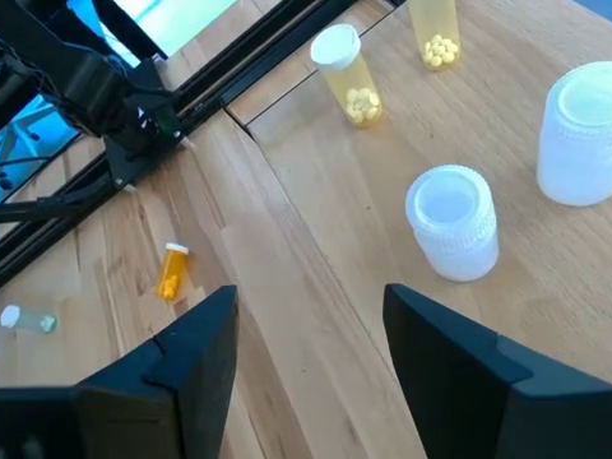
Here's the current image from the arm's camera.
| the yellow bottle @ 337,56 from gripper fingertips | 15.6 centimeters |
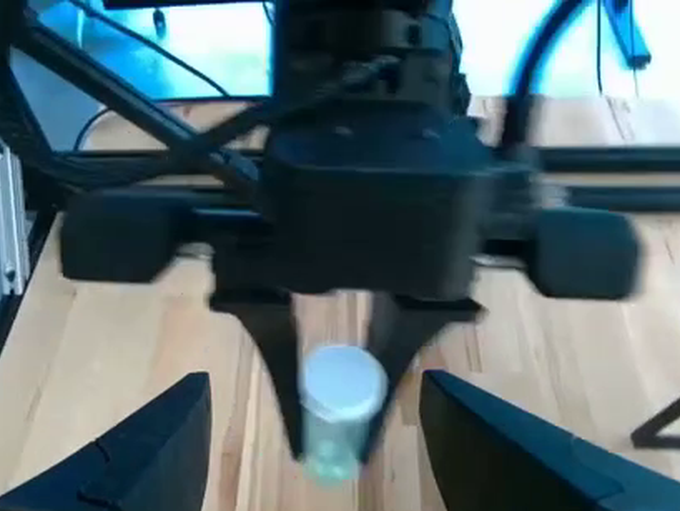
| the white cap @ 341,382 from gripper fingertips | 6.5 centimeters |
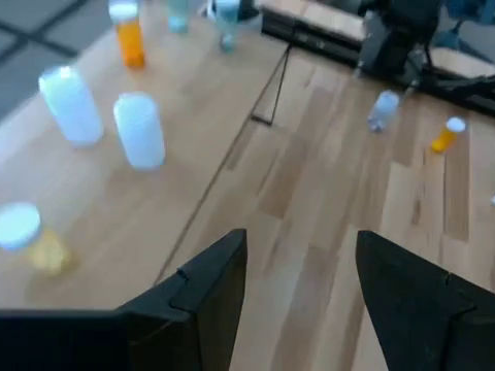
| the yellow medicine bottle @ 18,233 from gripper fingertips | 17.7 centimeters |
